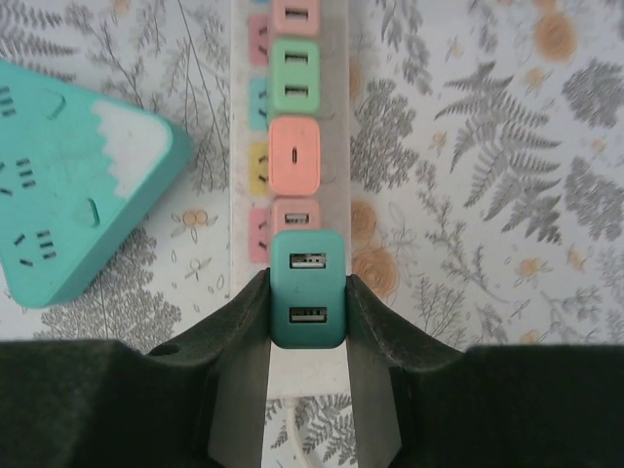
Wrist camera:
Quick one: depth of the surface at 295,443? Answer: 10.6 inches
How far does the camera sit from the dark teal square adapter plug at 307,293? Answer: 5.1 inches
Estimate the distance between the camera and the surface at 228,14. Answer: 10.7 inches
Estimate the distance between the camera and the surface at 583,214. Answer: 12.4 inches
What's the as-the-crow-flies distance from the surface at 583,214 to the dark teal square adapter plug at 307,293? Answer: 11.6 inches
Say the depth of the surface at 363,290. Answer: 4.8 inches
